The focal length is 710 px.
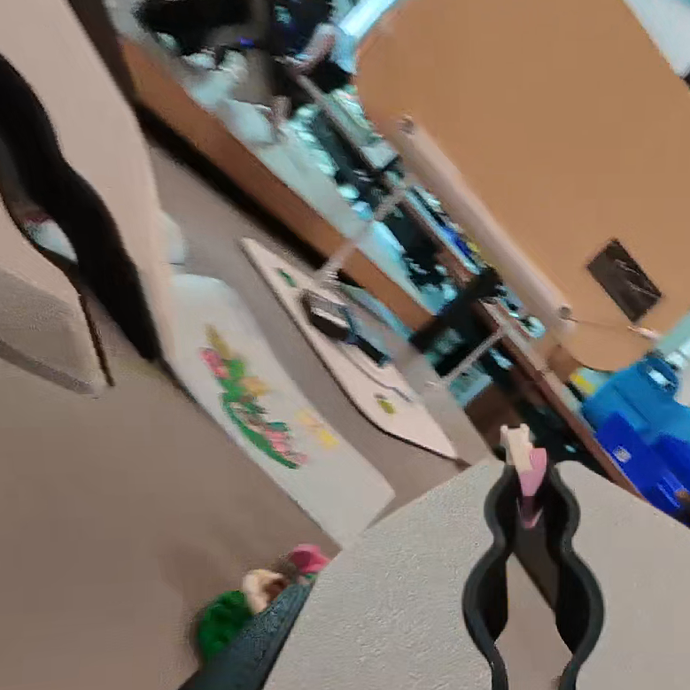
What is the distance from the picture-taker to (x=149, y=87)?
0.691 metres

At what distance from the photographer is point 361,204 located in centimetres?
287.5

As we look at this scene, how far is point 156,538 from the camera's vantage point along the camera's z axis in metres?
0.264

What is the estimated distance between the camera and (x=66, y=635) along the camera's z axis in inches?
8.05

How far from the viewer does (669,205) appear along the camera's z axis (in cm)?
62.8

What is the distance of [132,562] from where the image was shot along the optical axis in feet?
0.807

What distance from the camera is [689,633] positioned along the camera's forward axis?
7.4 cm

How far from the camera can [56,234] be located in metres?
0.388

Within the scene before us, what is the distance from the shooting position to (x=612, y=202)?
2.065 feet
